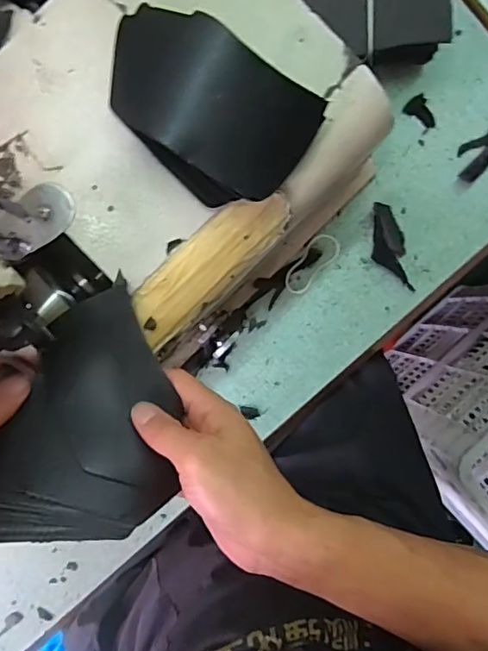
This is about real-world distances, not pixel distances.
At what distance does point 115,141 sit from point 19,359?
0.530 ft

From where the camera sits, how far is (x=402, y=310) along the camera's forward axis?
19.25 inches

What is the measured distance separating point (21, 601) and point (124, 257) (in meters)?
0.370

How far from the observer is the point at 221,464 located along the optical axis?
0.276 m

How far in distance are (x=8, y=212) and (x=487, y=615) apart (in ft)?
1.251

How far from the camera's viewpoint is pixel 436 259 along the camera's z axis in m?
0.489

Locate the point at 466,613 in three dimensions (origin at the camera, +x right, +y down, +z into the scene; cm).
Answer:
(12.5, 16.1, 28.6)

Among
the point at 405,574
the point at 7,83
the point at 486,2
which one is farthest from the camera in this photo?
the point at 486,2

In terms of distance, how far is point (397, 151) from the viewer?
1.588 feet

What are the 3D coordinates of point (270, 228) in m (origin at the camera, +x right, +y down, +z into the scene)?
(0.018, -0.067, 0.351)

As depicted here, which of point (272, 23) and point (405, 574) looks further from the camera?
point (272, 23)

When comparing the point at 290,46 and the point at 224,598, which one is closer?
the point at 290,46

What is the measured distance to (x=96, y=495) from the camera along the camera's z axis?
0.305m

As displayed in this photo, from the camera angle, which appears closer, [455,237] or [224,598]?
[224,598]

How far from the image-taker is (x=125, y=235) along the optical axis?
33.9 centimetres

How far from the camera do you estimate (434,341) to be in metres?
1.090

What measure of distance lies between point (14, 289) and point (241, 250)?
0.486ft

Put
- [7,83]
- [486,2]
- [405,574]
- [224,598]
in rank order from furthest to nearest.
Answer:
[486,2], [224,598], [7,83], [405,574]

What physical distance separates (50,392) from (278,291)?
23.7 cm

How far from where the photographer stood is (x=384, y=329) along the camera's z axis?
49.0 cm

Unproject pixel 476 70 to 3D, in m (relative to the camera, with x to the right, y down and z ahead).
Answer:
(0.219, -0.240, 0.479)

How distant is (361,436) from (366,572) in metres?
0.199

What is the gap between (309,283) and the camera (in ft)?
1.601
